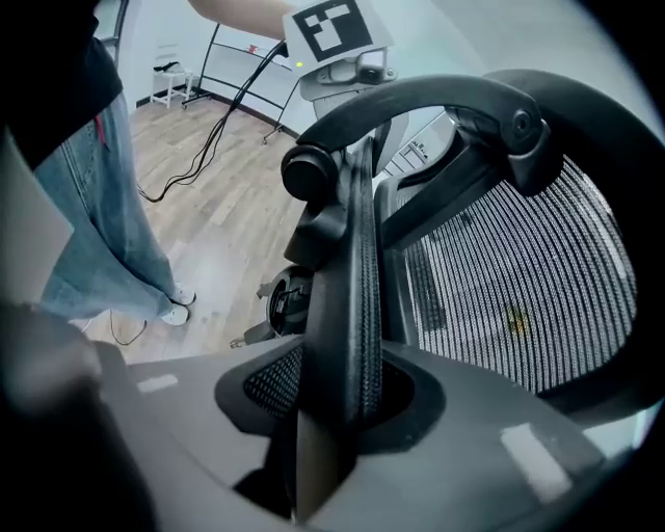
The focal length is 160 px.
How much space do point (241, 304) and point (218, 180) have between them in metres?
1.040

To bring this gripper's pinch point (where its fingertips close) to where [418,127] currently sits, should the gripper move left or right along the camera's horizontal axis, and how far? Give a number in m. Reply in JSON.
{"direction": "right", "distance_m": 1.084}

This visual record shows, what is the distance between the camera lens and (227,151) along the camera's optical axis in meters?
1.186

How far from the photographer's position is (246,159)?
50.83 inches

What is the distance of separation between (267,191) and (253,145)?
28.45 inches

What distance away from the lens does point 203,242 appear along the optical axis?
85.1cm

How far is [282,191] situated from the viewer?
1.399 metres

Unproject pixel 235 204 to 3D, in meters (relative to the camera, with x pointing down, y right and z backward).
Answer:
(-0.452, -0.769, -1.078)

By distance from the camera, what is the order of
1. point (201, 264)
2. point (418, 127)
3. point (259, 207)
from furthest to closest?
point (418, 127)
point (259, 207)
point (201, 264)

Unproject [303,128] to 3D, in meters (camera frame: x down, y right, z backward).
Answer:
(-1.839, -0.402, -1.760)

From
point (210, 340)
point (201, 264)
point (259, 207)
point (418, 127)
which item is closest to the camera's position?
point (210, 340)

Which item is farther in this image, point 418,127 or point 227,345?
point 418,127

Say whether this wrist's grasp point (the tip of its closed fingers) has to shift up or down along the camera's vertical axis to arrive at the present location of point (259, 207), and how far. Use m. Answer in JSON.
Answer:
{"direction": "up", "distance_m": 0.504}

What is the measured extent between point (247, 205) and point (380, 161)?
126.8 centimetres

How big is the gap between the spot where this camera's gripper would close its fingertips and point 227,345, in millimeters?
959

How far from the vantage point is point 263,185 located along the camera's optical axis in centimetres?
129.9

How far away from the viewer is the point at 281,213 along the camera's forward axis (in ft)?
4.247

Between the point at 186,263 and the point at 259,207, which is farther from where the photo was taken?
the point at 259,207

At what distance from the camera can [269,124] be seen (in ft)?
5.674

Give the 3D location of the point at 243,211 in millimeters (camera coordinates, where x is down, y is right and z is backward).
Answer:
(-392, -699, -1099)

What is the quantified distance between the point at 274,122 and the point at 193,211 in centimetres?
181.9

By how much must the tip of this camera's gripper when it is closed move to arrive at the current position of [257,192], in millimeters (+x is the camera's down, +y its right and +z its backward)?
(-658, -659, -1128)

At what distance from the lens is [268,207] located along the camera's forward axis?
1.248m

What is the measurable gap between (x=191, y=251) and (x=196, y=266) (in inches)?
4.22

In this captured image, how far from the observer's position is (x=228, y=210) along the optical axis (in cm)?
102.7

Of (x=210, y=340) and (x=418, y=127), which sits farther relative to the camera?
(x=418, y=127)

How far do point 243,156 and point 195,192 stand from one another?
66.9 cm
